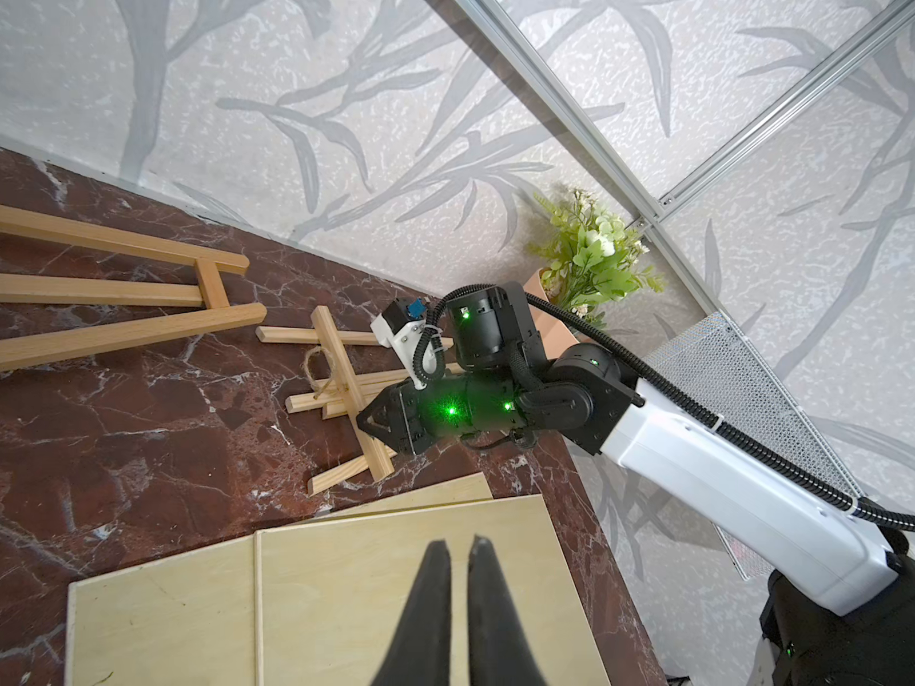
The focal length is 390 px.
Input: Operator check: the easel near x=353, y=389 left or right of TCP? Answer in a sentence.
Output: To bring the tool in line with the easel near x=353, y=389, nudge it left.
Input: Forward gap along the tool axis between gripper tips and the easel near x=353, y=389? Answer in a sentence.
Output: Along the tool axis, the easel near x=353, y=389 sits beyond the tool tip by 337 mm.
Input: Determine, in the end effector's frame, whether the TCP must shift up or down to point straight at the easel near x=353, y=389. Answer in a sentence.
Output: In gripper coordinates, the vertical direction toward the easel near x=353, y=389 is down.
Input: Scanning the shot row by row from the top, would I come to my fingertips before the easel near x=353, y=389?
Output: No.
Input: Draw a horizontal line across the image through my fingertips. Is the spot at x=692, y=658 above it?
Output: No.
